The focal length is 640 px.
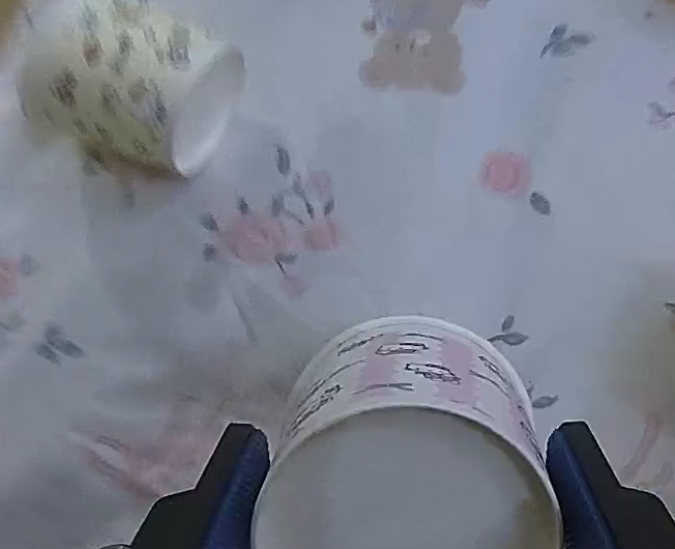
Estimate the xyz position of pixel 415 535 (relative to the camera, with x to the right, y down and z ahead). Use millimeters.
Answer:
(12, 43, 99)

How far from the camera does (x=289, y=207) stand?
0.240 metres

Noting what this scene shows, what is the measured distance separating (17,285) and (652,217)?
26.3cm

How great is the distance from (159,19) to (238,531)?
188mm

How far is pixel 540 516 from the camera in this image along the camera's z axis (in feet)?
0.316

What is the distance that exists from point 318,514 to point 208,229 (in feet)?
0.532

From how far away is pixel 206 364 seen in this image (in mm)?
232

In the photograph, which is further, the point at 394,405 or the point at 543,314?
the point at 543,314

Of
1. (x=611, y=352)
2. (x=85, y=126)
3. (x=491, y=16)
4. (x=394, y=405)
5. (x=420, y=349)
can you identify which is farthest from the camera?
(x=491, y=16)

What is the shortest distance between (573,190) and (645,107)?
4.9cm

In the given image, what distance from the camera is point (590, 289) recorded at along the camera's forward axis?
0.211 meters

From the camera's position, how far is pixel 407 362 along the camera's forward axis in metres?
0.118

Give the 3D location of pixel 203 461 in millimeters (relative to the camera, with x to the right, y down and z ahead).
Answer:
(-50, 68, 223)

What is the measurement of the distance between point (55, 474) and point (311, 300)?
0.125 metres

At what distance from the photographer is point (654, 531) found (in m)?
0.078

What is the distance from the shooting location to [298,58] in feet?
0.846

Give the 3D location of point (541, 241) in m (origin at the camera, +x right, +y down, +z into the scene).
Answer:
(0.073, -0.012, 0.219)

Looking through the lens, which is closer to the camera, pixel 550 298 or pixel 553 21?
pixel 550 298

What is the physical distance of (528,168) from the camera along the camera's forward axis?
22.7 centimetres

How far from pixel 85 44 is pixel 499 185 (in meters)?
0.161

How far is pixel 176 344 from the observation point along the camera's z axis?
9.27 inches

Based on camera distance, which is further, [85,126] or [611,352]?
[85,126]

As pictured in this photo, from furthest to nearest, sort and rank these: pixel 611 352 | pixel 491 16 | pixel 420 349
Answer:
pixel 491 16, pixel 611 352, pixel 420 349
